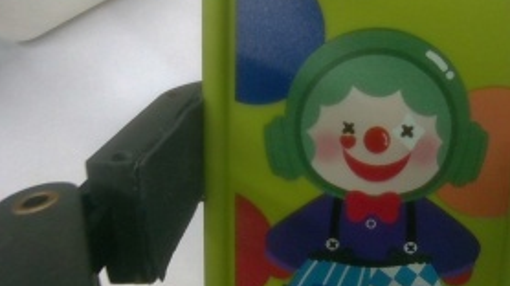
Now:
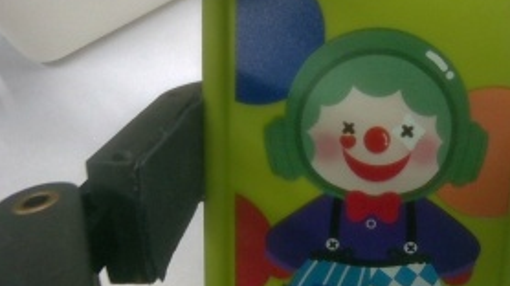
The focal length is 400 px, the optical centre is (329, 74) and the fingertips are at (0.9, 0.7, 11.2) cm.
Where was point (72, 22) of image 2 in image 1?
[50, 0]
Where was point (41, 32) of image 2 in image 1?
[16, 10]
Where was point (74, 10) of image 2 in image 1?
out of view
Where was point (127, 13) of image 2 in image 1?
out of view
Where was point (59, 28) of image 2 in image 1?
[36, 6]
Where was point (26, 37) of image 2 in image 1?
[0, 16]
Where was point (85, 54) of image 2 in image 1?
[65, 31]
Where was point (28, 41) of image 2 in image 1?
[2, 20]
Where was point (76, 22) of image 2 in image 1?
[52, 0]
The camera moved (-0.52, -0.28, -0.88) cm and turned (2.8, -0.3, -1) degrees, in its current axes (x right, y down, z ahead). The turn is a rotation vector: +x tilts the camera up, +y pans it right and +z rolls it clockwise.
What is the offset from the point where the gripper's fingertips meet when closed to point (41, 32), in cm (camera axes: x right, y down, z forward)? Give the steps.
In image 1: (16, 10)
Lens distortion: small
Without the rotation = (16, 10) rotated by (-2.8, 0.3, 1) degrees = (22, 25)
Parallax in x = 22 - 41 = -19 px
Pixels from centre = 22 - 329 = -307 px
Depth = (focal length × move right - pixels from centre × move ahead) / parallax = (400 × (-0.52) - (-307) × (-0.88)) / (-19) = (-208 - 270.16) / (-19) = -478.16 / (-19) = 25.2 cm
Right of the camera ≈ -18.4 cm
Down from the camera ≈ -2.7 cm
From the fingertips = (right, down, depth) - fingertips = (-18.4, -2.7, 25.2) - (0.9, 0.7, 11.2) = (-19.3, -3.4, 14.0) cm
Would the fingertips close on that exact spot? no
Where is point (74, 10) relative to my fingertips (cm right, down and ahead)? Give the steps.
In image 1: out of view, so can't triangulate
Estimated depth ≈ 26.0 cm
Right of the camera ≈ -16.8 cm
Down from the camera ≈ -4.3 cm
From the fingertips = (right, down, depth) - fingertips = (-16.8, -4.3, 26.0) - (0.9, 0.7, 11.2) = (-17.7, -5.0, 14.8) cm
Would the fingertips close on that exact spot? no
